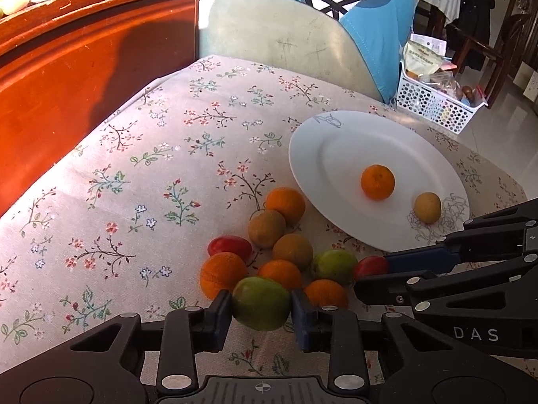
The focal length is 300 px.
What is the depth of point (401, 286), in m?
0.14
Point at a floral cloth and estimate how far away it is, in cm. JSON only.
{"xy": [113, 232], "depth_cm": 21.4}
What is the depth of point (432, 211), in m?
0.23
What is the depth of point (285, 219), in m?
0.22
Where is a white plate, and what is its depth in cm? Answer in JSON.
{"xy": [332, 147], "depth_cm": 29.8}
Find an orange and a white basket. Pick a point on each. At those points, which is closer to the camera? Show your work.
Orange: at (222, 270), depth ~ 17.8 cm
White basket: at (415, 97), depth ~ 106.1 cm
Comparison: 17.8 < 106.1
Closer: orange
